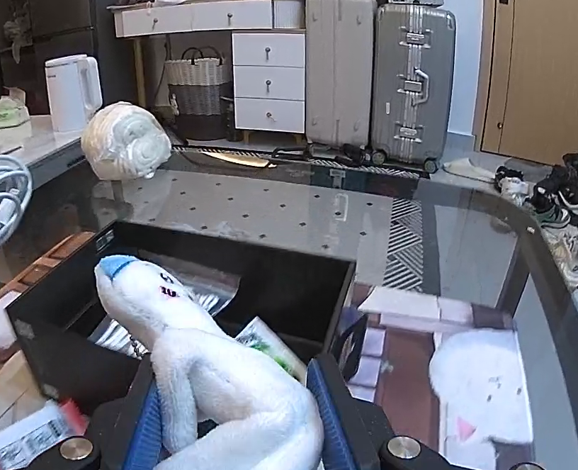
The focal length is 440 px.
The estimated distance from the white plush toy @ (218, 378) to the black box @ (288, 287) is 7.3 in.
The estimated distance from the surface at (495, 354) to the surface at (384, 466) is 10.6 in.
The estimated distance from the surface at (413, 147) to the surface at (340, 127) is 13.6 in.
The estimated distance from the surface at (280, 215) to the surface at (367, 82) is 59.6 in.
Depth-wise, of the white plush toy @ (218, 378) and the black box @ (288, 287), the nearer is the white plush toy.
